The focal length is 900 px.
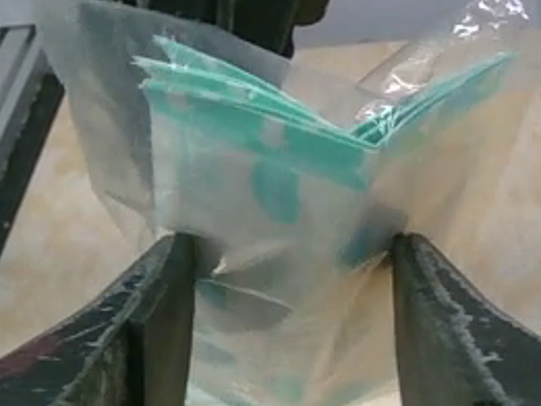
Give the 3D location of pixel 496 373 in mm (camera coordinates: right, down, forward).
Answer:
(22, 17, 89)

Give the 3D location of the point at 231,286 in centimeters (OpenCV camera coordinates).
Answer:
(-0.6, 1.4, 15.3)

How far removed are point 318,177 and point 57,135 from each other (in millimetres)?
598

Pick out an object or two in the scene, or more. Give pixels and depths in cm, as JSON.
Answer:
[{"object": "bag", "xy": [309, 148], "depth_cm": 13.2}]

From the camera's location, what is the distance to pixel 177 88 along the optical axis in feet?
0.450

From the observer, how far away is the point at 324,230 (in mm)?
140

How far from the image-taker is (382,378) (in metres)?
0.180

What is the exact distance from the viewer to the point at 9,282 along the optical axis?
0.607 metres

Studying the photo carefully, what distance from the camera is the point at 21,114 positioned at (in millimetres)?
730

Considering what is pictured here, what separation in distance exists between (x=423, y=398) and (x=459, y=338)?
14 millimetres

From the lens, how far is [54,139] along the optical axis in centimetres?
70.2

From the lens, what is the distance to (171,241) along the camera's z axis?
0.140m

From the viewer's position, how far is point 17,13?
0.799 m
